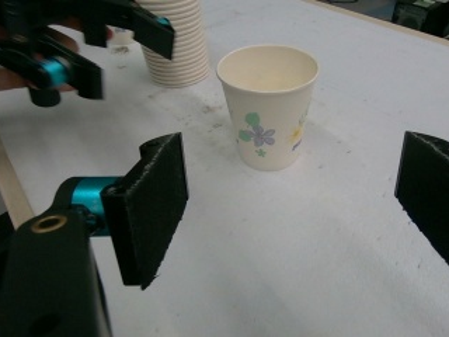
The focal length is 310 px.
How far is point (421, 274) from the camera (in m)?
0.19
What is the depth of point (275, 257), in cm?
19.9
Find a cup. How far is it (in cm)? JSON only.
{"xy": [267, 73], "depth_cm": 24.8}
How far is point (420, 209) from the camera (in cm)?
9.8
